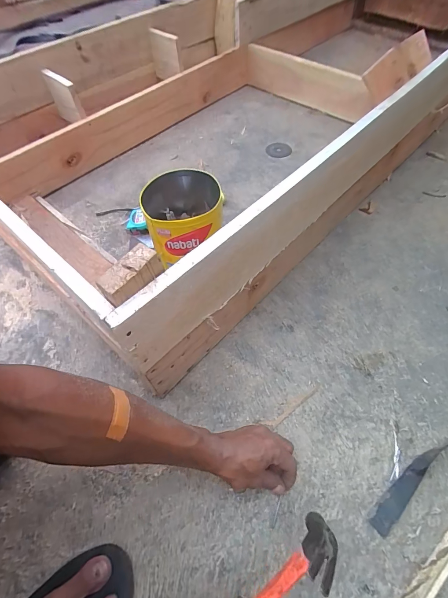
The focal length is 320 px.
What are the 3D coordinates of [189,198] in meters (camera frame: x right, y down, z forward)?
(-0.075, -0.219, 0.690)

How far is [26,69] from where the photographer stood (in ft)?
2.373

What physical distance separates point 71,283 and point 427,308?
0.618m

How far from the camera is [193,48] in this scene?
1.100m

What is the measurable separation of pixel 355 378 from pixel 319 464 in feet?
0.506

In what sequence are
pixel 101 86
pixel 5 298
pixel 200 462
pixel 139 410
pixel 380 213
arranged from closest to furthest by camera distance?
pixel 139 410
pixel 200 462
pixel 5 298
pixel 380 213
pixel 101 86

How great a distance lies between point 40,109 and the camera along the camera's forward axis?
2.614 ft

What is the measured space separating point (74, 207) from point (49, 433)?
2.157 ft

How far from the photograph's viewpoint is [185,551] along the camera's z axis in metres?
0.423

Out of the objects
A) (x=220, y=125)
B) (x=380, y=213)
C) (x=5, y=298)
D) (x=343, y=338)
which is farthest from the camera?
(x=220, y=125)

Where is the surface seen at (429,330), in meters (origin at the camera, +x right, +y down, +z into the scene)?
(0.379, 0.058, 0.582)

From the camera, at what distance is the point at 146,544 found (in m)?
0.427

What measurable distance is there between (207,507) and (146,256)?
36.2 cm

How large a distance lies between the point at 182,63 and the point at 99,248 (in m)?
0.802

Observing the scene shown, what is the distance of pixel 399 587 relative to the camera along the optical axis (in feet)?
1.289

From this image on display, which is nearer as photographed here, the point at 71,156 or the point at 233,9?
the point at 71,156

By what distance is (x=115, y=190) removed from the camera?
824 mm

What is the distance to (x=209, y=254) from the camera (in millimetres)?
386

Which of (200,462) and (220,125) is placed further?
(220,125)

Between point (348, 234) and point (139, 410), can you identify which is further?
point (348, 234)

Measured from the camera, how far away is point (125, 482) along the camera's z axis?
465 millimetres

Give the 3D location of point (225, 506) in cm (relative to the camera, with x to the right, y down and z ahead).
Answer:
(0.2, 29.5, 44.9)

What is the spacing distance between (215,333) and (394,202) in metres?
0.578
